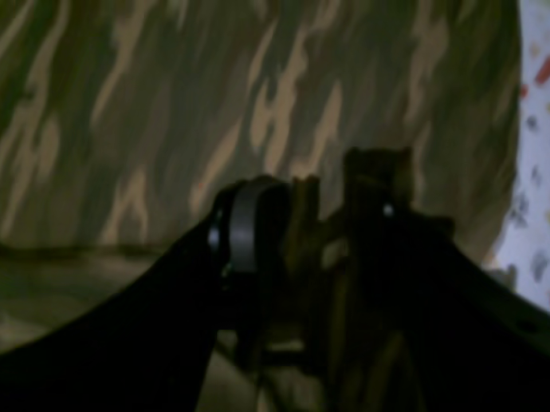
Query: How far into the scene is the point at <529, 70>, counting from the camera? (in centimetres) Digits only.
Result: 18.4
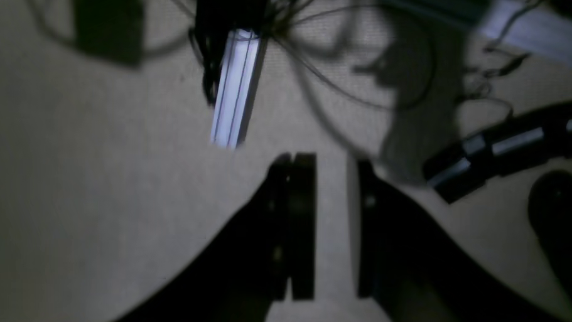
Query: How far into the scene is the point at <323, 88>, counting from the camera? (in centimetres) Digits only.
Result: 71.4
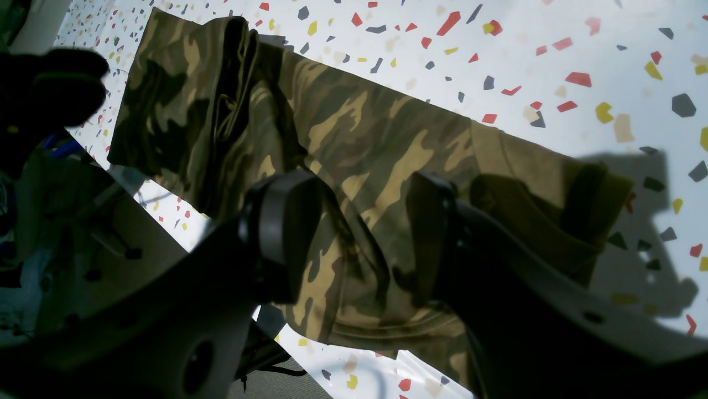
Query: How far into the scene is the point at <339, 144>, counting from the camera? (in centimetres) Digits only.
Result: 26.9
